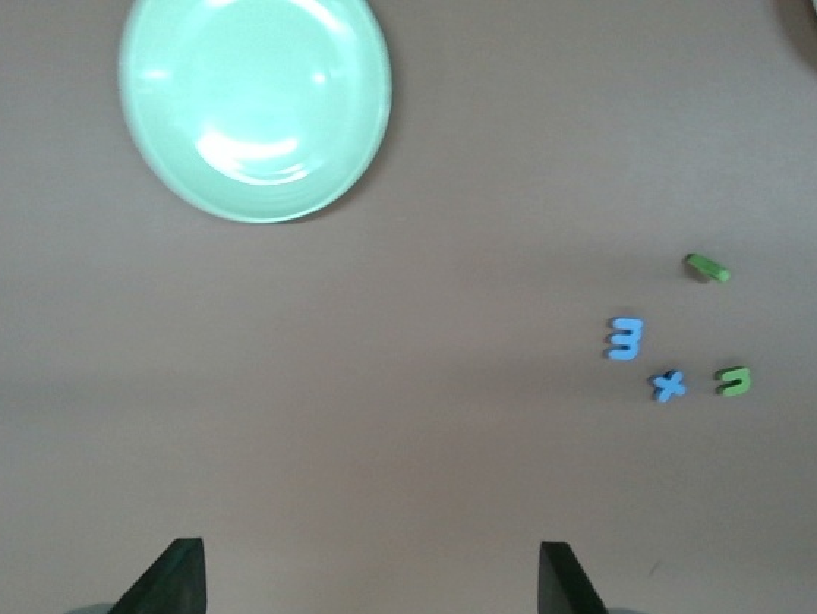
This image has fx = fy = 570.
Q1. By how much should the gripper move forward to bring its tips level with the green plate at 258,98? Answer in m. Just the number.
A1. 0.306

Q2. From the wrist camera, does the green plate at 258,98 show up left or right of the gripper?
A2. left

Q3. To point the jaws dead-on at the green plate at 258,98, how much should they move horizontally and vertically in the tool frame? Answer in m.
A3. left by 0.108, up by 0.242

